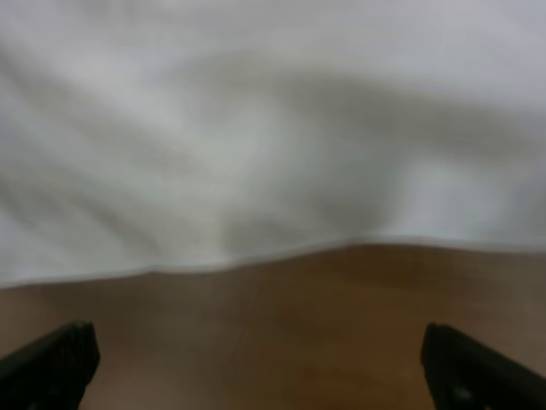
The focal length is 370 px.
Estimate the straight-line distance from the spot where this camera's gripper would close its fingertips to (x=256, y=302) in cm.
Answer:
8.1

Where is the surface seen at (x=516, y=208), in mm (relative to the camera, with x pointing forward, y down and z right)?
(115, 1, 75)

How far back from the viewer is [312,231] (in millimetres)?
138

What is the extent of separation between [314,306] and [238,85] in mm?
106

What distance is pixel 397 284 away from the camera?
148 mm

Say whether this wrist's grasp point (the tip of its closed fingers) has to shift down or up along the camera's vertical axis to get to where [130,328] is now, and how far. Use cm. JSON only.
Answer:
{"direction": "down", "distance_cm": 4.1}

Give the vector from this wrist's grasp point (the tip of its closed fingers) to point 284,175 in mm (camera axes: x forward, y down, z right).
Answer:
(28, -44, 8)

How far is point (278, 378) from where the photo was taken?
8.88 inches

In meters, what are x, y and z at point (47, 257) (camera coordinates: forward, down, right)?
(0.186, 0.027, -0.117)

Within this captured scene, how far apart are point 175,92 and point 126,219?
0.067 m

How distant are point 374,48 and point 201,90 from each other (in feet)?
0.161

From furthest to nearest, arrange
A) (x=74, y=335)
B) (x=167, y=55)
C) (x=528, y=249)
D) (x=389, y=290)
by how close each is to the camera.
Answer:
1. (x=389, y=290)
2. (x=528, y=249)
3. (x=167, y=55)
4. (x=74, y=335)

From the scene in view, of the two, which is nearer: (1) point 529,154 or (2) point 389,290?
(1) point 529,154

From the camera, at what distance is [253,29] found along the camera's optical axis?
0.094 m

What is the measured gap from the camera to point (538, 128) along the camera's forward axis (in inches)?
3.85

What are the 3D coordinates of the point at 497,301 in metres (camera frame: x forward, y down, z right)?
(0.144, 0.037, 0.086)

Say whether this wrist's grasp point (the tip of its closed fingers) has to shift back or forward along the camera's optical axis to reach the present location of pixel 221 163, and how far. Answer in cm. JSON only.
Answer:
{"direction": "forward", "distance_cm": 3.0}

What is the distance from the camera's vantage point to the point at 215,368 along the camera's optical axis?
23.4 cm

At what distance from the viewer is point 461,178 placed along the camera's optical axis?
112 mm

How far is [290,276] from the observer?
0.157m

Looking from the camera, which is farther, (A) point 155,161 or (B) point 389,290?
(B) point 389,290

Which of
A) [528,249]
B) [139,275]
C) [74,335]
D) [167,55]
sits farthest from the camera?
[139,275]

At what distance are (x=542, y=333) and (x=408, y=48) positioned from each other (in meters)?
0.131

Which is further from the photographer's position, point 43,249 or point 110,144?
point 43,249

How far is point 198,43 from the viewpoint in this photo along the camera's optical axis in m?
0.099

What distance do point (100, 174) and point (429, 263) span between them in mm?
128
